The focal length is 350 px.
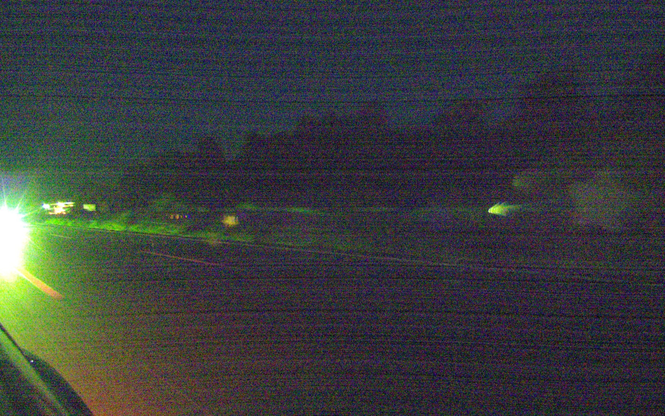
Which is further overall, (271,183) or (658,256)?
(271,183)

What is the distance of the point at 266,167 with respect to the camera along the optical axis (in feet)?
181

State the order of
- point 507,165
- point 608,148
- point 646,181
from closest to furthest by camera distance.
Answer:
point 646,181
point 608,148
point 507,165

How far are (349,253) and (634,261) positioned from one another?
24.5ft

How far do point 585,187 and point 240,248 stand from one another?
94.5 feet

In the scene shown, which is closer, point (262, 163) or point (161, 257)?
point (161, 257)

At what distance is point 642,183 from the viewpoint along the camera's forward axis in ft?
84.4

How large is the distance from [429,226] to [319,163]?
36.1 metres

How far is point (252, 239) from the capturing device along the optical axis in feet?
57.3

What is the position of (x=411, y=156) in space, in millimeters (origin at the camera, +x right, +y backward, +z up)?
(9345, -38530, 5480)

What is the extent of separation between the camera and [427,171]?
120 feet

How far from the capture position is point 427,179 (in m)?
36.9

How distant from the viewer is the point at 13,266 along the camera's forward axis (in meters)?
10.1

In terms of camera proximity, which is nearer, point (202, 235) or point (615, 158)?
point (202, 235)

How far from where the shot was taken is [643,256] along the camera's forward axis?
7.97 metres

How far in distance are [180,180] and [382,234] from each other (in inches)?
2974

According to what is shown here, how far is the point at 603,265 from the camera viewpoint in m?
8.15

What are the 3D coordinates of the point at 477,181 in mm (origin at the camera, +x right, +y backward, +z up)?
(15101, -34661, 2509)

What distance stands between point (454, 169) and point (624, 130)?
1322 cm

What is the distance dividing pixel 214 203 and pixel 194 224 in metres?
47.7

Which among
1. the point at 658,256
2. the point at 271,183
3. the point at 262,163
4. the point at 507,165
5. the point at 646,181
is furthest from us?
the point at 262,163

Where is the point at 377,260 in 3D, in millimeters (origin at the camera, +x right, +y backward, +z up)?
(1487, -10340, -1559)

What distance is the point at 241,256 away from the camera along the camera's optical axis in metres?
11.7
